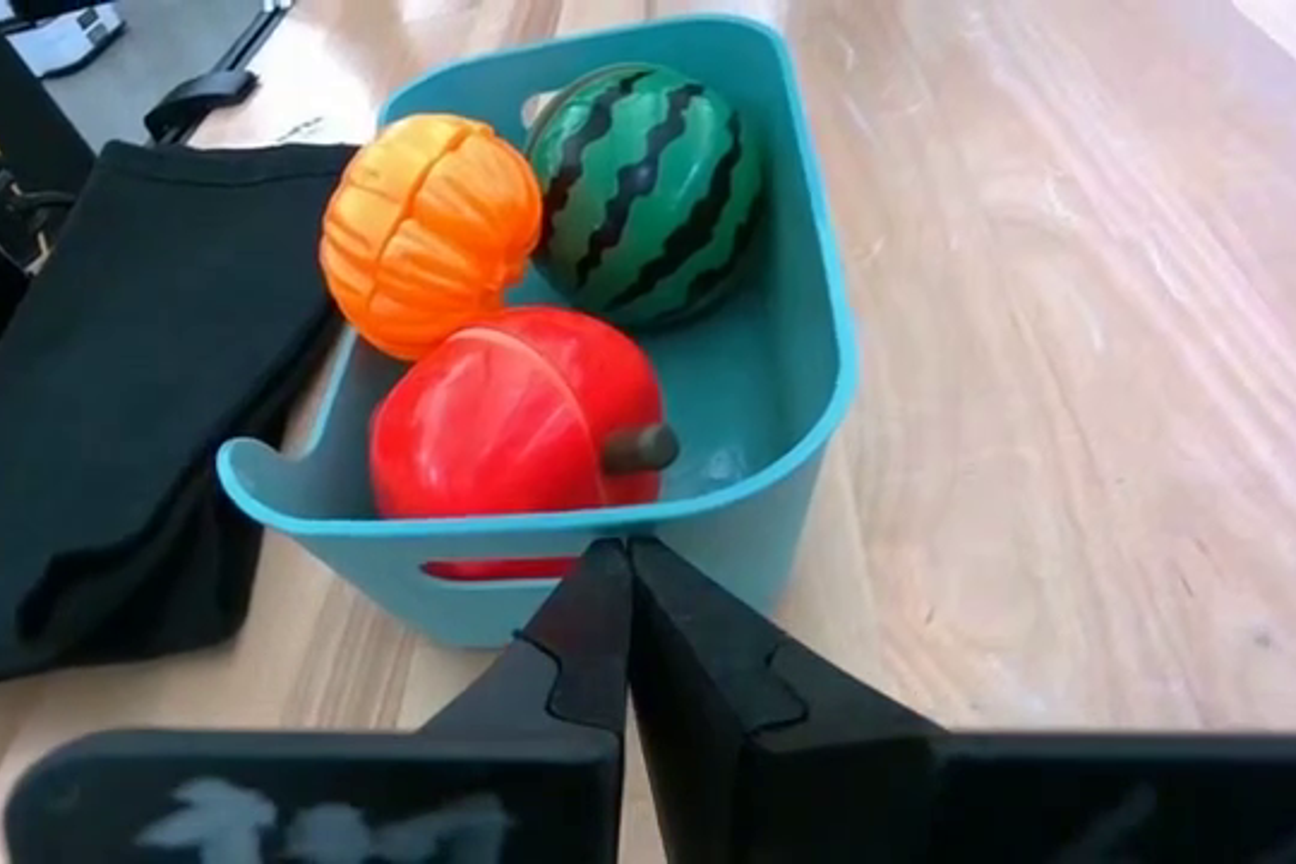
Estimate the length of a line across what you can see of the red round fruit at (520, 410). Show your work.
True size ~ 5.4 cm
Edge pixels: (374, 420), (659, 401)
Apparent size = sqrt((659 - 374)**2 + (420 - 401)**2) = 286 px
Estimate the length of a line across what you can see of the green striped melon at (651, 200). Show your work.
True size ~ 6.0 cm
Edge pixels: (527, 141), (748, 247)
Apparent size = sqrt((748 - 527)**2 + (247 - 141)**2) = 245 px
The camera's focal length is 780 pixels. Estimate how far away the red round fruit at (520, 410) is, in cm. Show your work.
Depth = focal length * true size / apparent size = 780 * 5.4 / 286 = 14.7 cm
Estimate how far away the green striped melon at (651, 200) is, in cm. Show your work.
Depth = focal length * true size / apparent size = 780 * 6.0 / 245 = 19.1 cm
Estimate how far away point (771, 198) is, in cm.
18.7
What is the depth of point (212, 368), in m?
0.218
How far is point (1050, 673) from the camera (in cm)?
13.6
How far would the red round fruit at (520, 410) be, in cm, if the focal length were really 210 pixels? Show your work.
Depth = focal length * true size / apparent size = 210 * 5.4 / 286 = 4.0 cm
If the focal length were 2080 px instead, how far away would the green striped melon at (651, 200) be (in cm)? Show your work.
Depth = focal length * true size / apparent size = 2080 * 6.0 / 245 = 50.9 cm
